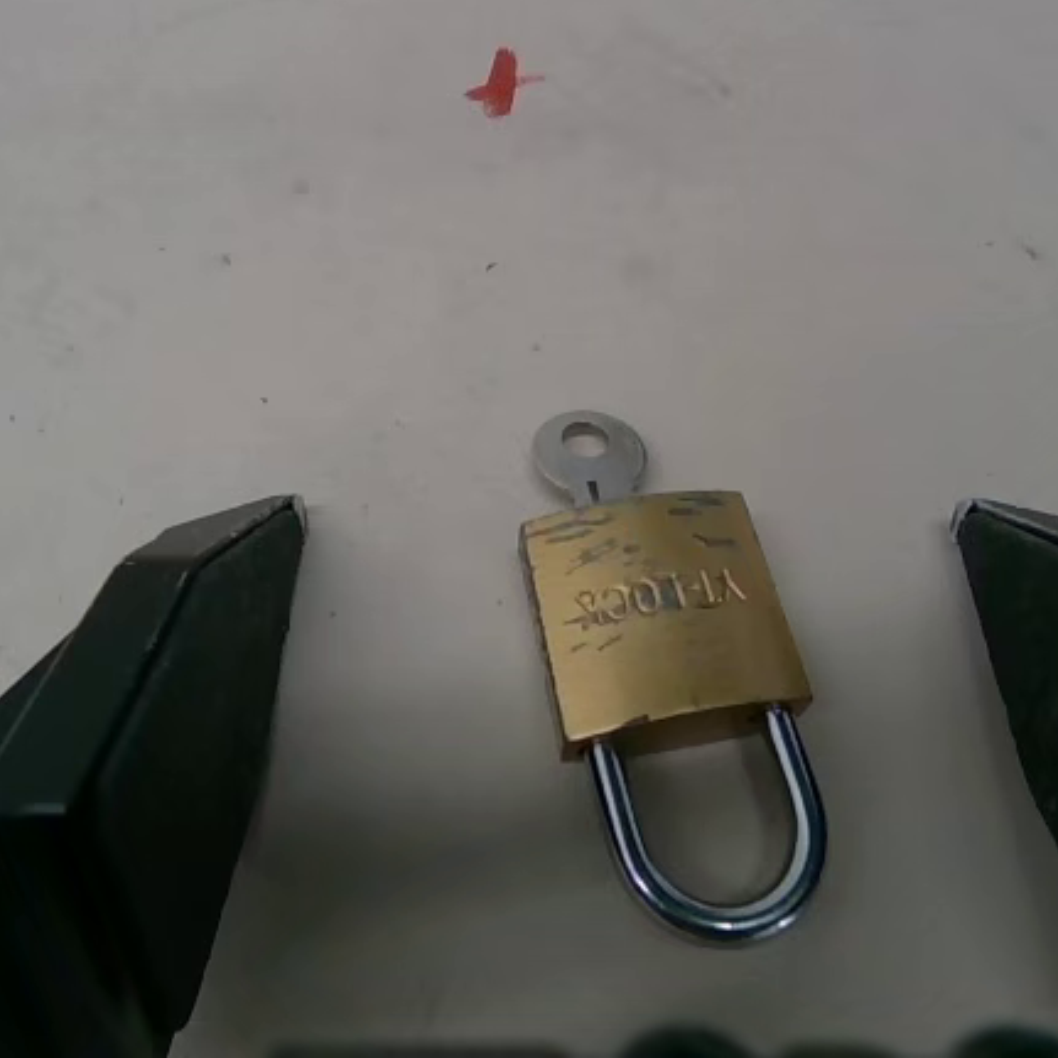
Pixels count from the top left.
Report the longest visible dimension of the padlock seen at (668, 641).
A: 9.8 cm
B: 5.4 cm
B: 5.4 cm
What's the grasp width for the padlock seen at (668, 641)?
2.3 cm.
